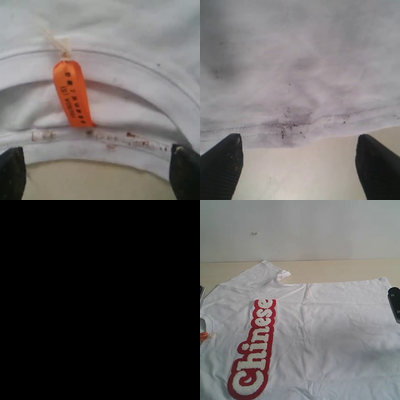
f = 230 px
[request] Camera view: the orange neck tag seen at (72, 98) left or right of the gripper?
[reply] left
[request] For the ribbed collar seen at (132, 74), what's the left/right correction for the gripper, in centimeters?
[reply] right by 2.2 cm
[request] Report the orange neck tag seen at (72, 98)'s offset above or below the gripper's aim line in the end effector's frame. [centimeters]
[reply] up by 2.6 cm
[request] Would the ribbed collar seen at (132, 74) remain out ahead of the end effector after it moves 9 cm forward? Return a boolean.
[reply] false
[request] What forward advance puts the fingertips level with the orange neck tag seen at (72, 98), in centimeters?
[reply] ~2.8 cm
